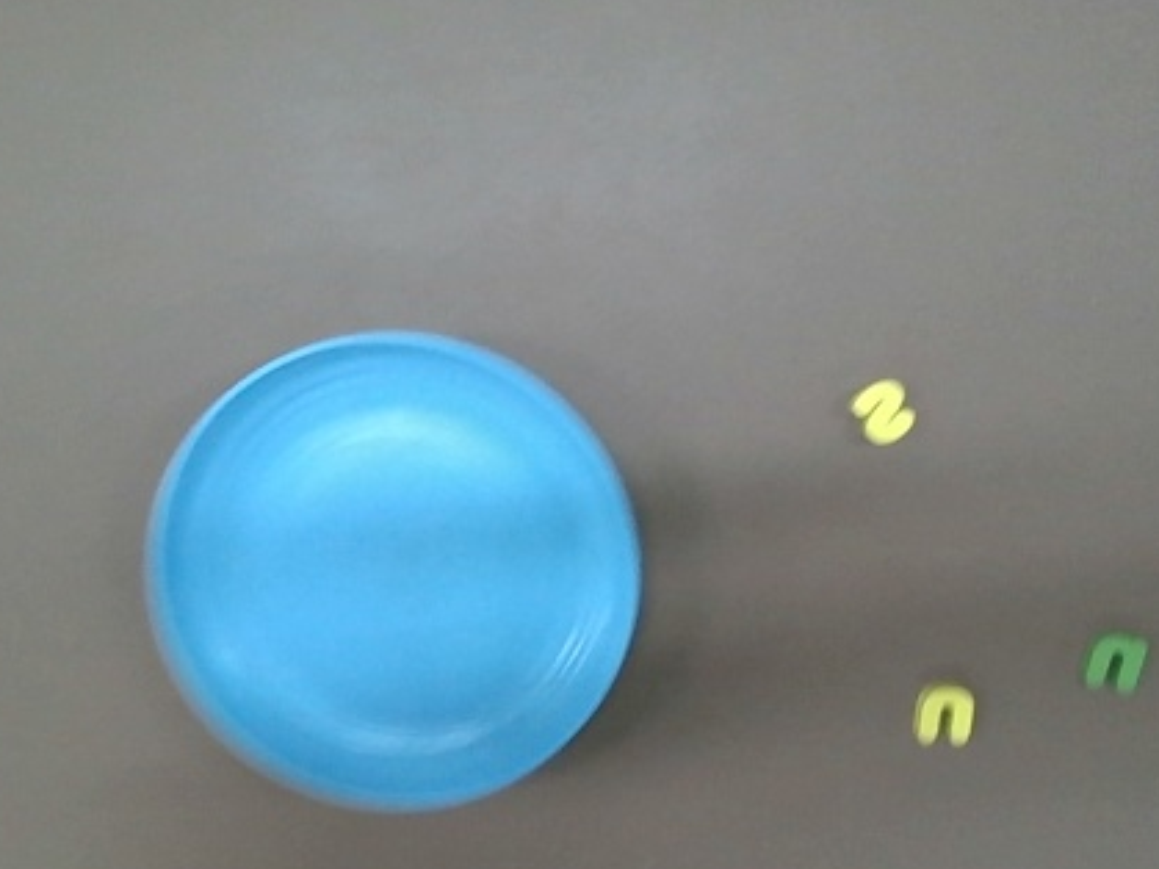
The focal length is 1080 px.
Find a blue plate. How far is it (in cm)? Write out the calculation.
Pixel: (396, 541)
Edge pixels: (147, 571), (637, 571)
Size in the image = 637 - 147 = 490 px
Physical size ~ 19.8 cm
Distance = focal length * physical size / size in the image = 1080 * 19.8 / 490 = 43.6 cm
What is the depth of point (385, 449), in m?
0.441
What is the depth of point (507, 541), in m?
0.448
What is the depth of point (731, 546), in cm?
45.8
